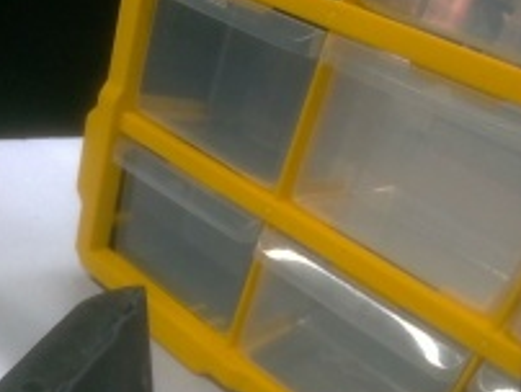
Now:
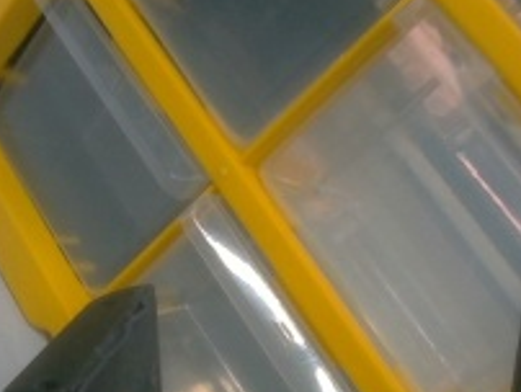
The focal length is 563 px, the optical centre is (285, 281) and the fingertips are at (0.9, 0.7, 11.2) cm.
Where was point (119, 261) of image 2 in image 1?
[234, 306]
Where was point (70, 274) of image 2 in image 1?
[207, 328]
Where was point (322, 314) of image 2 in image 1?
[379, 280]
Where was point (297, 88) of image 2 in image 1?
[292, 132]
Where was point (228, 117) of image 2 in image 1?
[259, 174]
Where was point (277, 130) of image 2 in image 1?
[290, 165]
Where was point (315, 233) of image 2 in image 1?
[349, 223]
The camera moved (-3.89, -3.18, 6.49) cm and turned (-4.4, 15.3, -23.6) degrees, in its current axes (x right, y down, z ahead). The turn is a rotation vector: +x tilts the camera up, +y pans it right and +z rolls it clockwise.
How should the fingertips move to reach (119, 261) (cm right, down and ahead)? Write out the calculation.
Match in image 1: (234, 306)
Lens distortion: small
Corrected for the turn = (234, 306) rotated by (4.4, -15.3, 23.6) degrees = (82, 208)
Disparity in y = 208 − 261 = -53 px
Pixels from centre = 208 − 281 = -73 px
Depth = (focal length × move down − pixels from centre × move ahead) / disparity = (563 × (-3.18) − (-73) × 6.49) / (-53) = (-1790.34 − (-473.77)) / (-53) = -1316.57 / (-53) = 24.8 cm
Right of the camera = (x − centre x) × depth / focal length = (119 − 285) × 24.8 / 563 = -7.3 cm
Down from the camera = (y − centre y) × depth / focal length = (261 − 281) × 24.8 / 563 = -0.9 cm
Offset = (right, down, depth) − fingertips = (-7.3, -0.9, 24.8) − (0.9, 0.7, 11.2) = (-8.2, -1.6, 13.6) cm
Between the fingers? no
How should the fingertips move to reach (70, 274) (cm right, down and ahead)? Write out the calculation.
Match in image 1: (207, 328)
Lens distortion: small
Corrected for the turn = (207, 328) rotated by (4.4, -15.3, 23.6) degrees = (44, 217)
Disparity in y = 217 − 274 = -57 px
Pixels from centre = 217 − 281 = -64 px
Depth = (focal length × move down − pixels from centre × move ahead) / disparity = (563 × (-3.18) − (-64) × 6.49) / (-57) = (-1790.34 − (-415.36)) / (-57) = -1374.98 / (-57) = 24.1 cm
Right of the camera = (x − centre x) × depth / focal length = (70 − 285) × 24.1 / 563 = -9.2 cm
Down from the camera = (y − centre y) × depth / focal length = (274 − 281) × 24.1 / 563 = -0.3 cm
Offset = (right, down, depth) − fingertips = (-9.2, -0.3, 24.1) − (0.9, 0.7, 11.2) = (-10.1, -1.0, 12.9) cm
Between the fingers? no
